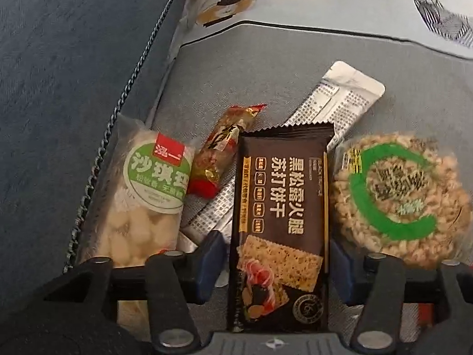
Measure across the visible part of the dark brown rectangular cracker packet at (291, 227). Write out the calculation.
Physical span ~ 4.0 cm
Opposite edges: (233, 225), (327, 229)
Span in the image = sqrt((327 - 233)**2 + (229 - 225)**2) = 94 px
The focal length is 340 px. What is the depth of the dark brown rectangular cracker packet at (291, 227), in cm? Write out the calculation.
Distance from the camera = focal length * physical span / span in the image = 340 * 4.0 / 94 = 14.5 cm
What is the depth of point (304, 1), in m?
0.296
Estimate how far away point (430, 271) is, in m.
0.088
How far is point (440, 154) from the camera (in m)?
0.180
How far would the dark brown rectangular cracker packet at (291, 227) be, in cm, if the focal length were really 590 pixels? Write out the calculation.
Distance from the camera = focal length * physical span / span in the image = 590 * 4.0 / 94 = 25.1 cm
